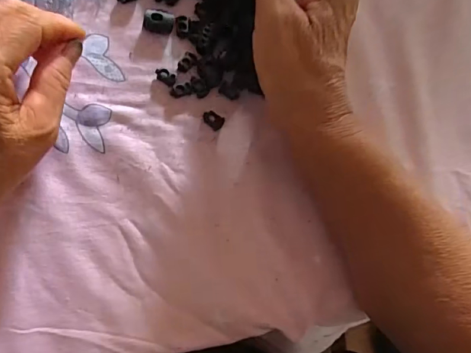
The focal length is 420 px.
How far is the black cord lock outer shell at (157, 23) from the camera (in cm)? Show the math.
Edge pixels: (142, 22), (175, 22)
Physical size ≈ 2.3 cm
Size in the image = 175 - 142 = 33 px
Depth = focal length × physical size / size in the image = 420 × 2.3 / 33 = 29.3 cm
